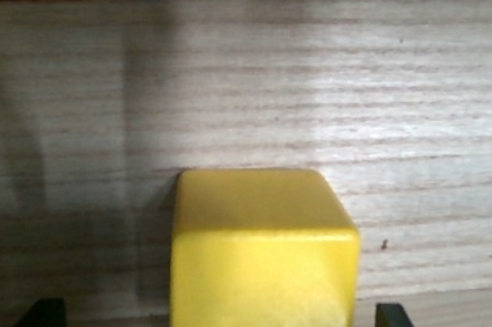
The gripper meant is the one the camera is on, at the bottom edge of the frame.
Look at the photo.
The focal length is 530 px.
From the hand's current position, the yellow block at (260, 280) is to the right.
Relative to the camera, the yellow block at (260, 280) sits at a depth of 5 inches.
